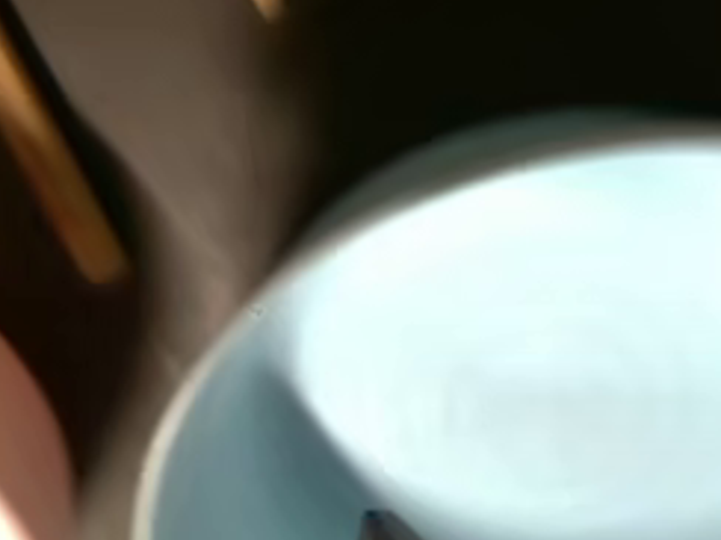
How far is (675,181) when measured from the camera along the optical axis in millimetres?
151

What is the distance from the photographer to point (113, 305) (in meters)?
0.162

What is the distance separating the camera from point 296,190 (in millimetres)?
154

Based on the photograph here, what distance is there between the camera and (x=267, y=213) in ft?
0.511

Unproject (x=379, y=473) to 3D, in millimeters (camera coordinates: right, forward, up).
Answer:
(2, 171, -35)

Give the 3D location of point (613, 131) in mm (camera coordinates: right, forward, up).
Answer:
(35, 151, 20)

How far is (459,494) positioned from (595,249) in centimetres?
4.9

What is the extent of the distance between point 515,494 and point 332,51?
8.2cm

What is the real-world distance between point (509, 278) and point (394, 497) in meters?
0.045

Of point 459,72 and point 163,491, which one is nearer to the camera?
point 163,491

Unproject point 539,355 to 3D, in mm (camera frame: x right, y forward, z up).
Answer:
(27, 163, -13)

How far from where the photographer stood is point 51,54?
143 millimetres

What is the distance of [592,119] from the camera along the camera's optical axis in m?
0.151

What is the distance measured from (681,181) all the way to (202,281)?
0.073 m

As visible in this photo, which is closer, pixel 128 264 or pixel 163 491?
pixel 163 491

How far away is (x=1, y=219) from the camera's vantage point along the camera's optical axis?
0.506 ft

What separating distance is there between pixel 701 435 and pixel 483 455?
34mm

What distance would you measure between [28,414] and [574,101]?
99 mm

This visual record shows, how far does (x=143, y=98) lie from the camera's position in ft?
0.482

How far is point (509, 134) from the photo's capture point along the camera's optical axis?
0.492 feet

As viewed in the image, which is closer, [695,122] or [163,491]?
[163,491]
